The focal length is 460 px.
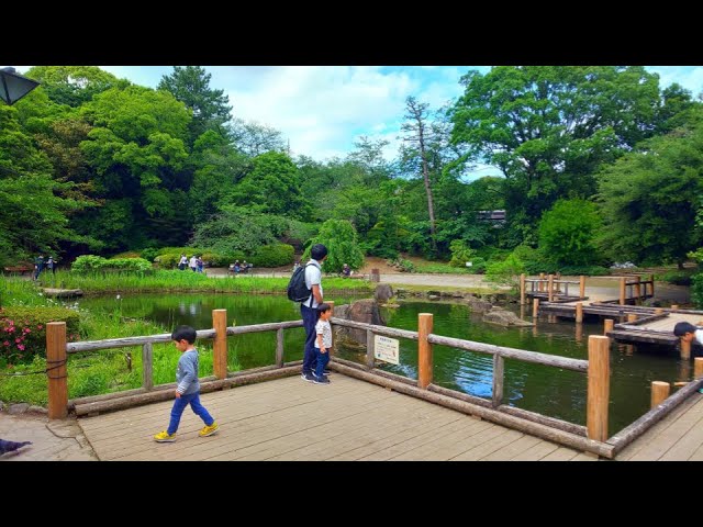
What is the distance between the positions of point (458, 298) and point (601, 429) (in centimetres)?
1630

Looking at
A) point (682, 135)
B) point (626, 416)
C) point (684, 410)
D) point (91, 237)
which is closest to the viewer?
point (684, 410)

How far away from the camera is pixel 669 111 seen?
92.4 ft

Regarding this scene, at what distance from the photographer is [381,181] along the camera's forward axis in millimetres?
35375

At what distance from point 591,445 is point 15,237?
511 inches

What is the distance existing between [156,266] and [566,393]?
2319cm

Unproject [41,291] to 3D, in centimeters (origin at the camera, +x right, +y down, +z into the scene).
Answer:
(-904, 82, 1337)

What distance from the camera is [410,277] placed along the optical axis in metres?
26.5

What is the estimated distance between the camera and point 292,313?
15102 mm

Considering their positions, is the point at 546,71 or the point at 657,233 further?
the point at 546,71

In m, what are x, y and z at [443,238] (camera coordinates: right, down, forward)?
(6.29, -1.70, 31.50)

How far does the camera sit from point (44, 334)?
7.26 metres

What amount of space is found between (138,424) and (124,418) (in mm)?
225

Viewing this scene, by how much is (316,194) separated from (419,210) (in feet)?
26.4

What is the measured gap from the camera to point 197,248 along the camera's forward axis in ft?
89.9

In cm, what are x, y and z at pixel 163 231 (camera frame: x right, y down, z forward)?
(-1272, -219, 3100)

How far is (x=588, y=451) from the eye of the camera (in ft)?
11.3

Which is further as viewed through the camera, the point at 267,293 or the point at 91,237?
the point at 91,237

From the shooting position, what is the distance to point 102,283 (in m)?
18.1

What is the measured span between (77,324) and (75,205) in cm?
521

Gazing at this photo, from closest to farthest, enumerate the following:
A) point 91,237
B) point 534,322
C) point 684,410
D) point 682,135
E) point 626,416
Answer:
point 684,410, point 626,416, point 534,322, point 682,135, point 91,237

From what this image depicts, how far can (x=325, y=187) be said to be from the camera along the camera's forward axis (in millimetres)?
38531

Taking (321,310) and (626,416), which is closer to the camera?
(321,310)
